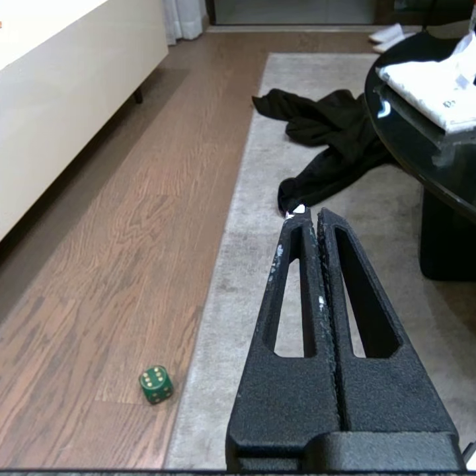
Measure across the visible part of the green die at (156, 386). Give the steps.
Physical size ~ 6.2 cm
Endpoints: (149, 368), (163, 400)
Apparent size = sqrt((163 - 149)**2 + (400 - 368)**2) = 35 px
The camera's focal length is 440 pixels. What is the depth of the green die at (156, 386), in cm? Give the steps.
Depth = focal length * physical size / apparent size = 440 * 6.2 / 35 = 77.9 cm
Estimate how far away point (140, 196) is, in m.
1.235
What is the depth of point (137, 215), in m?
1.175
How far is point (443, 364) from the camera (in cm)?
80.8
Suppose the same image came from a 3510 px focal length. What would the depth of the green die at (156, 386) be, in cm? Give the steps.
Depth = focal length * physical size / apparent size = 3510 * 6.2 / 35 = 621.8 cm
